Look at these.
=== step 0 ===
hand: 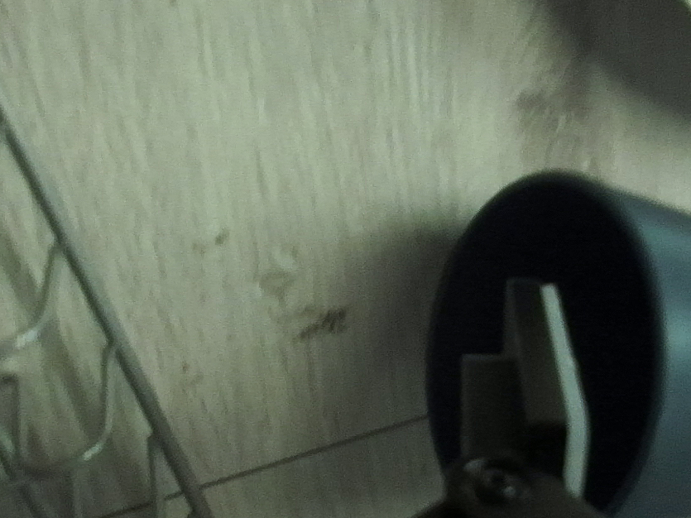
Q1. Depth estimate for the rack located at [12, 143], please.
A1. Somewhere near 19.9 cm.

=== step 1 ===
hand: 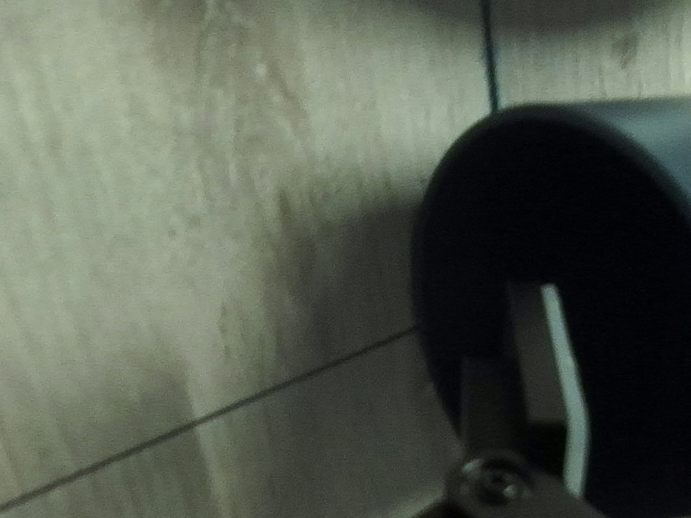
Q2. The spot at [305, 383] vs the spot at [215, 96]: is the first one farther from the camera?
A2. yes

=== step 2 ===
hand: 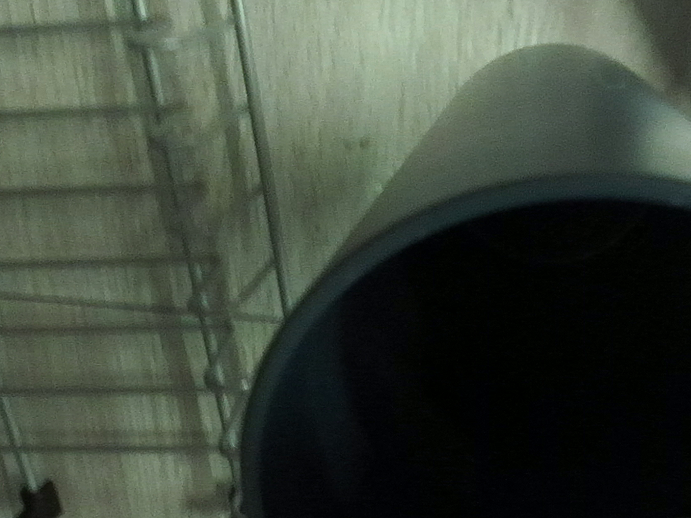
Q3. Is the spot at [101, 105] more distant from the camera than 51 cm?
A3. no

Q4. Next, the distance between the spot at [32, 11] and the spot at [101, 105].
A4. Approximately 3.5 cm.

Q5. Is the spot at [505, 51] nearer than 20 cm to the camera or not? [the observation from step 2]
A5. no

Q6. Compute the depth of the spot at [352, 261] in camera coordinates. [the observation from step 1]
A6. Looks like 19.5 cm.

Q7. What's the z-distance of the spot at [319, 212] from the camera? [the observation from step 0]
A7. Maybe 22.5 cm.

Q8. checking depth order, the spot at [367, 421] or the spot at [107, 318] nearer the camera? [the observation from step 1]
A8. Pretty sure it's the spot at [107, 318].

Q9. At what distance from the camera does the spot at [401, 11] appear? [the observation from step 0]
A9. Somewhere near 21.1 cm.

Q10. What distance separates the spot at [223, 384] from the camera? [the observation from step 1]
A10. Approximately 18.9 cm.

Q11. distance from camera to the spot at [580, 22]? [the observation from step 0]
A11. Somewhere near 22.4 cm.

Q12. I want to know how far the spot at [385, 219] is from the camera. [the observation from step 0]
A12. Close to 23.0 cm.

